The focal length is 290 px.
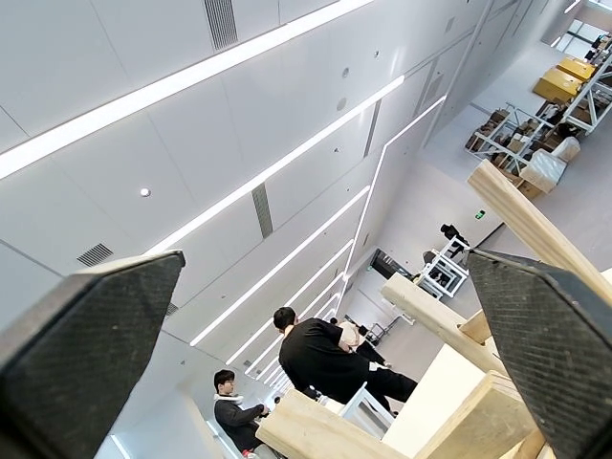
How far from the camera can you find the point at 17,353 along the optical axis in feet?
0.15

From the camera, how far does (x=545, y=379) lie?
64 millimetres

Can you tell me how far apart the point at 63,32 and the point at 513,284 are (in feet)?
6.12

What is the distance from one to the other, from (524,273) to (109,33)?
1.90 m

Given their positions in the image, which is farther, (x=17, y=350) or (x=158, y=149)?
(x=158, y=149)

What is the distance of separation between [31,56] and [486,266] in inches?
73.70

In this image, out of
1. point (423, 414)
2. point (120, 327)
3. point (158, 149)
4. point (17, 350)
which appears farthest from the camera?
point (158, 149)

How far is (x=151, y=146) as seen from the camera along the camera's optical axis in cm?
180.2

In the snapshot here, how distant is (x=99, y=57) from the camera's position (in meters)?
1.37

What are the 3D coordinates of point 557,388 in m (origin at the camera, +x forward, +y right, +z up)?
(0.061, 0.051, -0.031)

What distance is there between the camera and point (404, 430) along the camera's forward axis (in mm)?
529

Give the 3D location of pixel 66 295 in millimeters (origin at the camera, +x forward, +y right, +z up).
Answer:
(56, -48, -10)

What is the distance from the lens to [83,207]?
68.98 inches

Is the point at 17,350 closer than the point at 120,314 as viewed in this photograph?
Yes

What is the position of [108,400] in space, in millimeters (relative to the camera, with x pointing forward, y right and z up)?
(63, -45, -34)

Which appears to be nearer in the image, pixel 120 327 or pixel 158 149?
pixel 120 327

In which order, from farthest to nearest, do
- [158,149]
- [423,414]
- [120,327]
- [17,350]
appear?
1. [158,149]
2. [423,414]
3. [120,327]
4. [17,350]

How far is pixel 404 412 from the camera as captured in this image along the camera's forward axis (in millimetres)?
652

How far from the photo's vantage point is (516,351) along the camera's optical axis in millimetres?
74

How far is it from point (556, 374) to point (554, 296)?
1.7 centimetres

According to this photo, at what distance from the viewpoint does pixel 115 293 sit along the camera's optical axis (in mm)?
65

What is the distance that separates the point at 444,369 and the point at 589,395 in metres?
0.58
